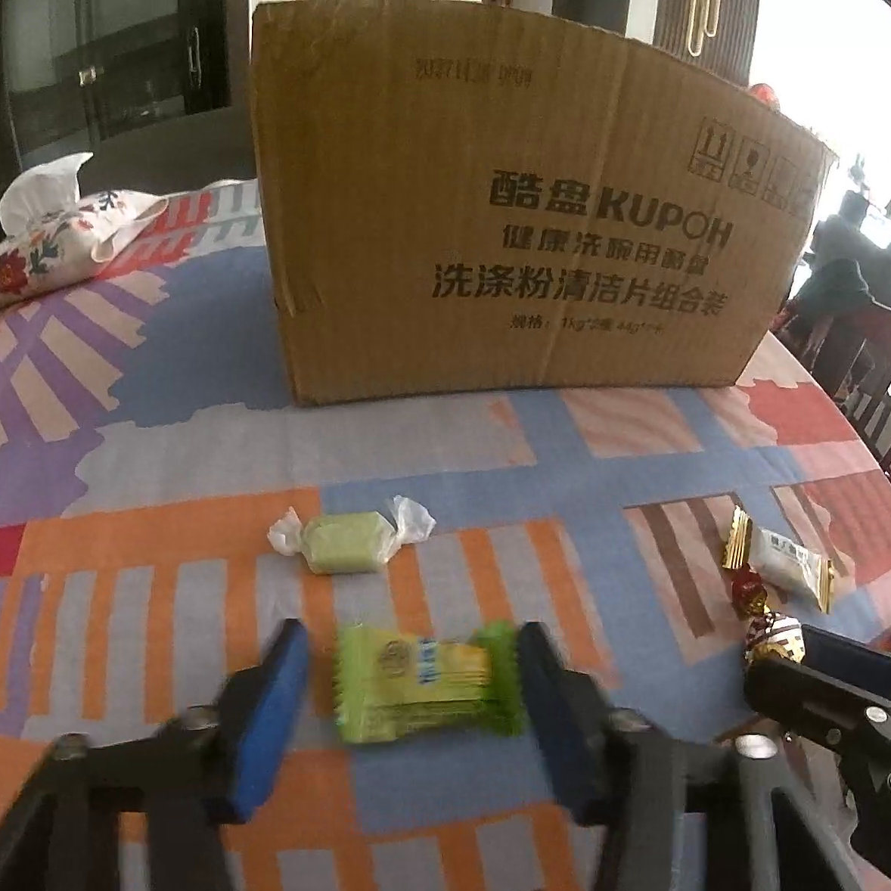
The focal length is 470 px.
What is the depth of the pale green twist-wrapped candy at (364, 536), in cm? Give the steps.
Physical span ~ 4.9 cm
Opposite edges: (273, 547), (432, 528)
Apparent span = sqrt((432 - 273)**2 + (547 - 528)**2) = 160 px
Depth = focal length * physical span / apparent span = 470 * 4.9 / 160 = 14.4 cm
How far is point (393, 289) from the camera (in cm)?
14.0
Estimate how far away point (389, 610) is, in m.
0.132
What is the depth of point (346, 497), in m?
0.156
